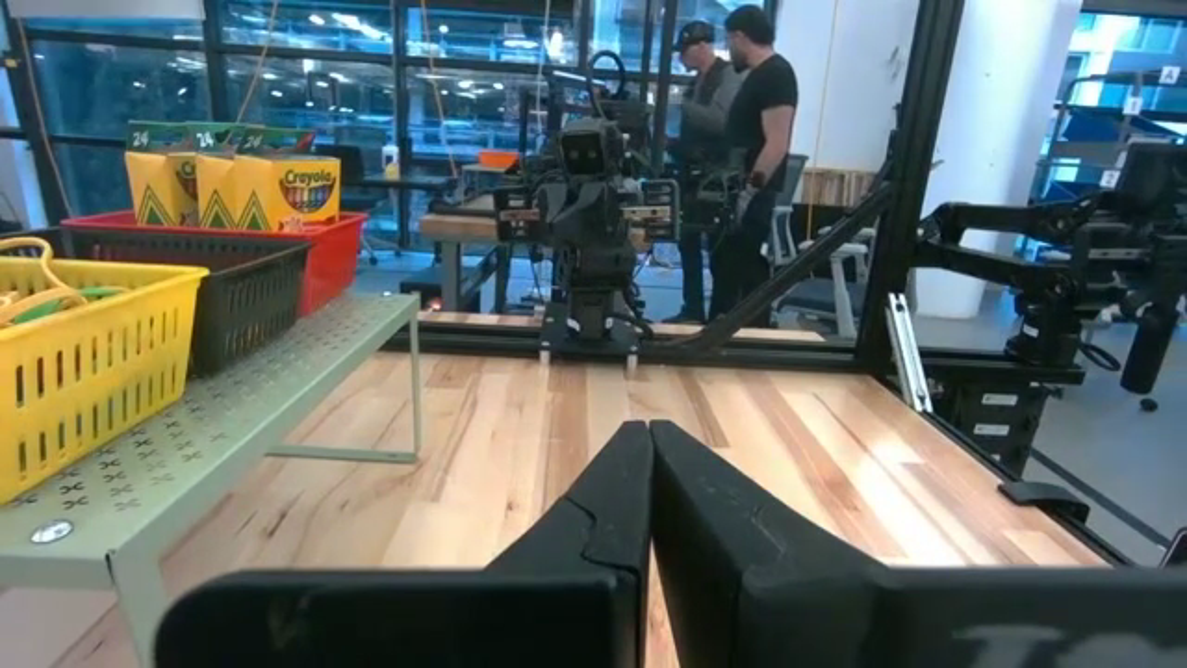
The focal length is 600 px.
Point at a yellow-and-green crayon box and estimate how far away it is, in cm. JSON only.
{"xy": [286, 182], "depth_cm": 39.5}
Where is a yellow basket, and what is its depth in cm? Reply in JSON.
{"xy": [93, 360], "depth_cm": 20.4}
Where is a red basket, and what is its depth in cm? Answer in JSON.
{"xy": [336, 234], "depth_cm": 40.8}
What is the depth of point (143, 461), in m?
0.22
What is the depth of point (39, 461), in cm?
19.3
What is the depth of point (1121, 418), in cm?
311.3
